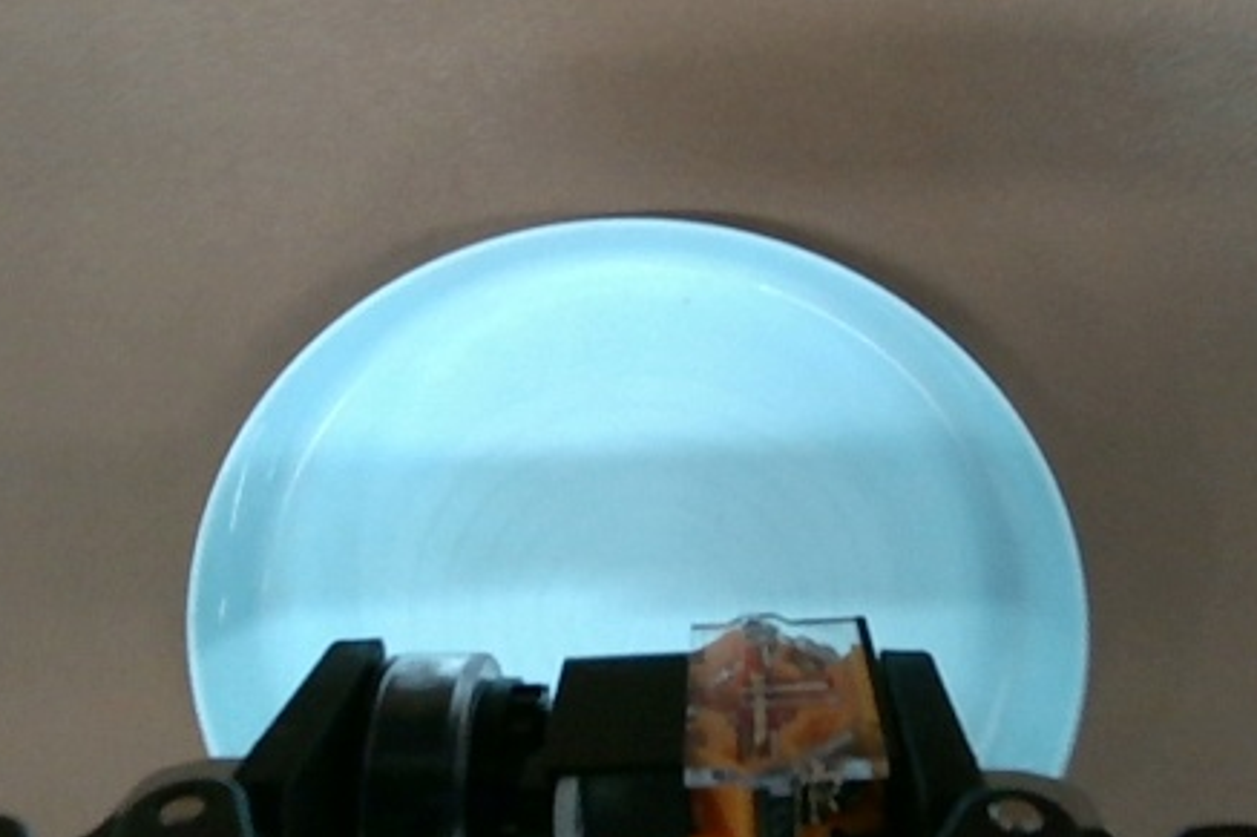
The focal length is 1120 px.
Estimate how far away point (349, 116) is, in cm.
22.5
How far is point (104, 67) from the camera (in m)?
0.223
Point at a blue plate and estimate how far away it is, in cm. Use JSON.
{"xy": [591, 438], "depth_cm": 23.3}
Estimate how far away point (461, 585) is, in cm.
24.0
